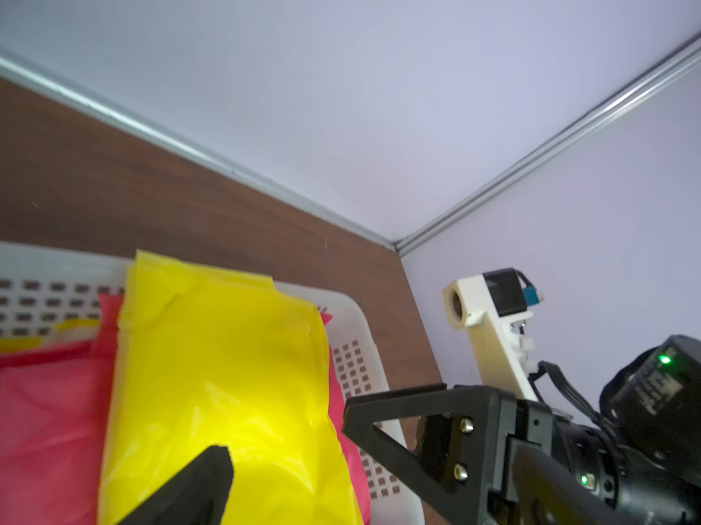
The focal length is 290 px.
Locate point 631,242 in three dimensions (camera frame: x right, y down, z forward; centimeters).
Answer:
(52.9, -3.6, 52.2)

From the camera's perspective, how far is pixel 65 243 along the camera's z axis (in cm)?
28.0

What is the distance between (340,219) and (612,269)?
0.548 meters

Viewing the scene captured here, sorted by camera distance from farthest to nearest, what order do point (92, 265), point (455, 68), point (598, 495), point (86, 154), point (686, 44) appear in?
point (686, 44), point (455, 68), point (86, 154), point (92, 265), point (598, 495)

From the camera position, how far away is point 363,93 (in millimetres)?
439

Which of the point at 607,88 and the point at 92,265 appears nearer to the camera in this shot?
the point at 92,265

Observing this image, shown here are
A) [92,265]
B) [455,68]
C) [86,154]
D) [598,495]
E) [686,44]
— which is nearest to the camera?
[598,495]

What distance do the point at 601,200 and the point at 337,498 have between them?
0.677 meters

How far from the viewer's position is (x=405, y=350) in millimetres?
612

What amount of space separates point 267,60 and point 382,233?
18.83 inches

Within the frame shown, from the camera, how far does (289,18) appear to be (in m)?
0.344

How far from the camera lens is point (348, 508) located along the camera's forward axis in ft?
0.808

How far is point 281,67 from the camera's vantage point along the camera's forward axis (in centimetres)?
38.8

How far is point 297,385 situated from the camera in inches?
10.24

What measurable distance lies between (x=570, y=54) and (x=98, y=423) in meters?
0.687

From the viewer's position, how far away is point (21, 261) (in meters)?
0.169

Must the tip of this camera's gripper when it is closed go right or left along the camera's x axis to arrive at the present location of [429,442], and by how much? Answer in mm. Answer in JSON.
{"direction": "right", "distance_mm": 39}

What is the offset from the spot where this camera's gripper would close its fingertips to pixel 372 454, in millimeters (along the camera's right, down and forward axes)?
(6, 39, 58)

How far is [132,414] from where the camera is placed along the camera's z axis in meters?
0.169

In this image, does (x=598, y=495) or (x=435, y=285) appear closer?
(x=598, y=495)

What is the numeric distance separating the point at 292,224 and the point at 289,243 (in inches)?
1.79

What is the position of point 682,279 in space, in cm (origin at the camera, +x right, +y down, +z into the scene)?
(57.2, 2.7, 46.9)

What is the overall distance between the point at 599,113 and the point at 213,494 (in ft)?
2.616

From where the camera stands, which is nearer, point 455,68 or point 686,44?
point 455,68

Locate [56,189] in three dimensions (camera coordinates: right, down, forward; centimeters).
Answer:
(-27.4, -6.4, 29.8)

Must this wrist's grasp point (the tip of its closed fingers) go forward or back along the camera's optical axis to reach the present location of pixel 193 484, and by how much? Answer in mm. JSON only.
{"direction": "back", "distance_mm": 18}

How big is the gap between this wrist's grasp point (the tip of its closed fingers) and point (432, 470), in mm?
82
